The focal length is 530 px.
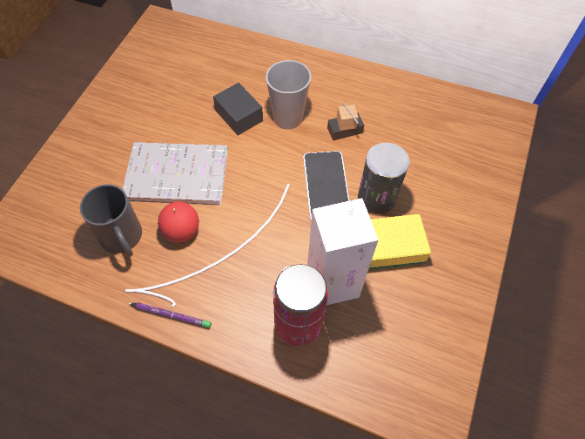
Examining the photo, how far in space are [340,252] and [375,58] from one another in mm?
693

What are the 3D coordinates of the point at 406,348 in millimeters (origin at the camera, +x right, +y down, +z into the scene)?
(171, 194, 806)

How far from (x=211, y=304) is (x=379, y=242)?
285 mm

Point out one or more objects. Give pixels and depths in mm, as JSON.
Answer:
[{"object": "phone", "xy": [325, 179], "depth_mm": 945}, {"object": "pen", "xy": [172, 314], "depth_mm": 814}, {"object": "cup", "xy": [288, 102], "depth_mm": 933}]

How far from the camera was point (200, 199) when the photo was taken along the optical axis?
0.914m

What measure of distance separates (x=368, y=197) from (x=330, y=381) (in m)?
0.301

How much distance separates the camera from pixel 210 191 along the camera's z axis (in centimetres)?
92.3

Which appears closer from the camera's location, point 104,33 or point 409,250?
point 409,250

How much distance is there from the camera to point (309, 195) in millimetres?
929

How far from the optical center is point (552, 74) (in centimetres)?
193.7

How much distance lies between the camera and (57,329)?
1735 millimetres

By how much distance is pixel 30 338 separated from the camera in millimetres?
1719

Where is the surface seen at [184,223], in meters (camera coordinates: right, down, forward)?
(-0.173, 0.006, 0.843)

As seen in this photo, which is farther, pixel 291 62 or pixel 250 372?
pixel 291 62

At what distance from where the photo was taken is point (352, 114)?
3.140 feet

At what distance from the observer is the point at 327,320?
2.707 feet

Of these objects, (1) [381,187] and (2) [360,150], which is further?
(2) [360,150]

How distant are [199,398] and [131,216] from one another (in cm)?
98.1
